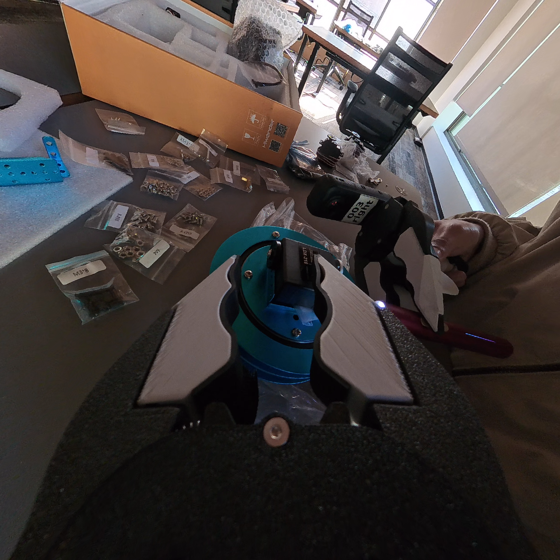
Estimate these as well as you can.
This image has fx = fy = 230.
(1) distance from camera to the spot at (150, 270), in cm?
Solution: It's 21.4cm away.
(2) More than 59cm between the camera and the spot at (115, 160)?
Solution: no
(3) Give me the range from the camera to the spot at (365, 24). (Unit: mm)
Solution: 3696mm, roughly.
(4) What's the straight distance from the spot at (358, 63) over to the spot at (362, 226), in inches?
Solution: They're about 85.3in apart.
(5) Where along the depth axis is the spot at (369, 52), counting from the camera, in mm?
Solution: I'd say 2753mm.
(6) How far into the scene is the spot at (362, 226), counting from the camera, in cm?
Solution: That's 29.4cm.
